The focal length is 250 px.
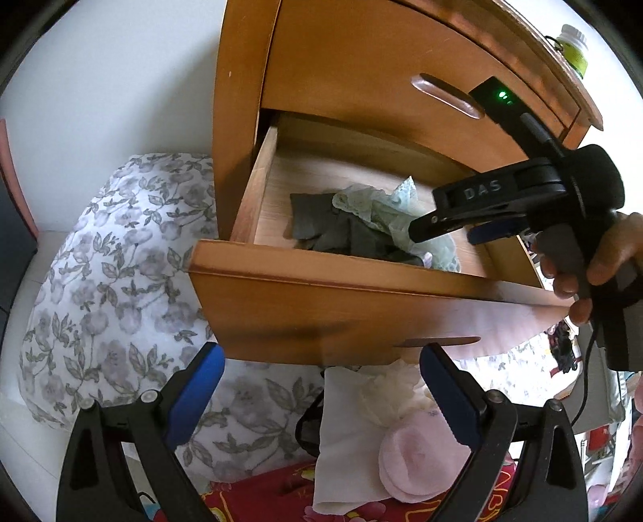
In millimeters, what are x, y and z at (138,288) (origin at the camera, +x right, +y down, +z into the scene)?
(-304, 20, 328)

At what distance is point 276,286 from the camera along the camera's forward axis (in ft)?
0.347

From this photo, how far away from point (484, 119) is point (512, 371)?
0.522 meters

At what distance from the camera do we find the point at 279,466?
0.249 meters

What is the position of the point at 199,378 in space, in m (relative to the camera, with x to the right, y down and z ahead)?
(-0.050, 0.042, 0.085)

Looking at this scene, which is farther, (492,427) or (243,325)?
(243,325)

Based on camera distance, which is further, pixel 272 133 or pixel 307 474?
pixel 272 133

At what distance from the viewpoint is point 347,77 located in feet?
0.568

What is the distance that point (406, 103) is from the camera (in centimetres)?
19.3

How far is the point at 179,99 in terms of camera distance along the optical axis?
0.424m

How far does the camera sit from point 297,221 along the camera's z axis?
0.242 metres

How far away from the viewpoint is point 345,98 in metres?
0.193

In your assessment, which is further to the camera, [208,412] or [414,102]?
[208,412]

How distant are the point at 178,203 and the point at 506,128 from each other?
54.5 centimetres

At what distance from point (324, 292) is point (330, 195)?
195 mm

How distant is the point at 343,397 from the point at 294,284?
0.184 m

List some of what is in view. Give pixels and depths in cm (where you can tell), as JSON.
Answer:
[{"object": "pink sock", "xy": [418, 458], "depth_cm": 14.4}, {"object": "floral bedding", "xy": [113, 289], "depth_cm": 31.0}, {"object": "wooden nightstand", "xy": [362, 60]}]

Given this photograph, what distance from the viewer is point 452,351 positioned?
21.8cm
